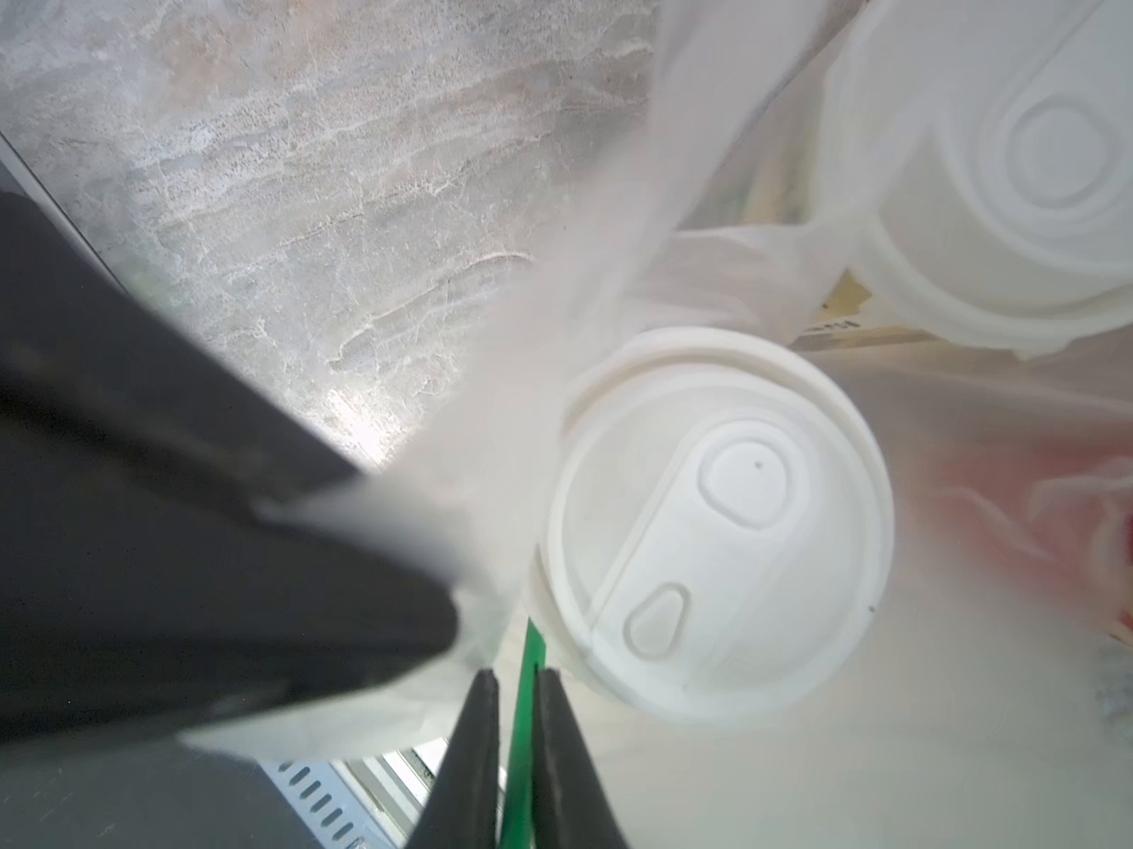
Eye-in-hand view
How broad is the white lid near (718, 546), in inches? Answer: Roughly 3.0 inches.
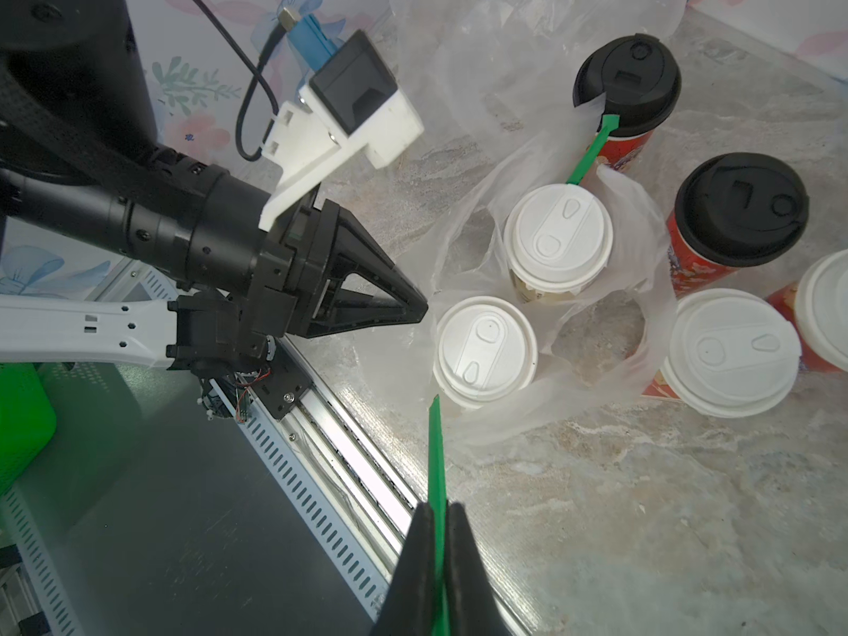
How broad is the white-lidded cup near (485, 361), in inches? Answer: Roughly 3.5 inches.
